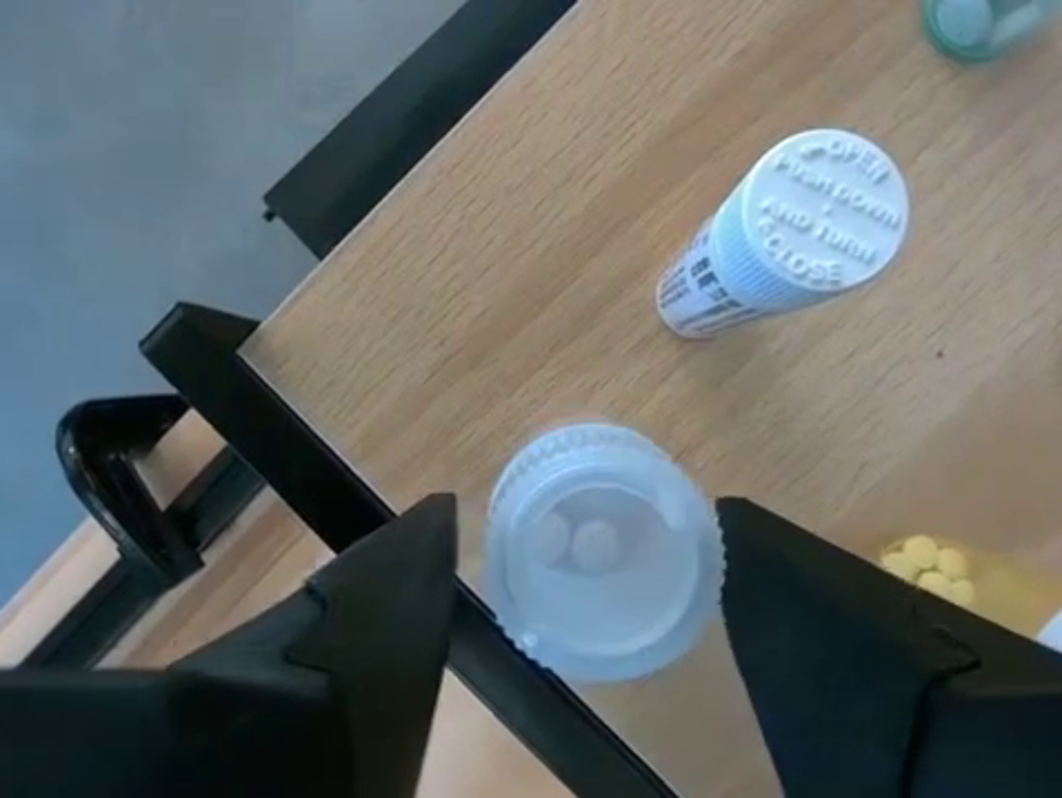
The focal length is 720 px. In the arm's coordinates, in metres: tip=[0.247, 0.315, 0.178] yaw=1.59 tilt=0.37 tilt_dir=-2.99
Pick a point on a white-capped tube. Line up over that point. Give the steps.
White-capped tube: pixel (792, 227)
Where the gripper would land: (599, 531)
Gap right in the picture ≈ 0.020 m
Gap up in the picture ≈ 0.038 m
Picture right, in the arm's axes = (cos(yaw), sin(yaw)) = (cos(1.59), sin(1.59)) = (-0.019, 1.000)
Picture up, in the arm's axes = (-sin(yaw), cos(yaw)) = (-1.000, -0.019)
Move = gap right × picture right + gap up × picture up = 0.020 × (-0.019, 1.000) + 0.038 × (-1.000, -0.019) = (-0.038, 0.019) m
Target = tip + move = (0.247, 0.315) + (-0.038, 0.019) = (0.209, 0.334) m
Length of the move = √((-0.038)² + 0.019²) = 0.042 m
Lined up before the move (within 0.02 m)? 0.042 ≥ 0.02, so no
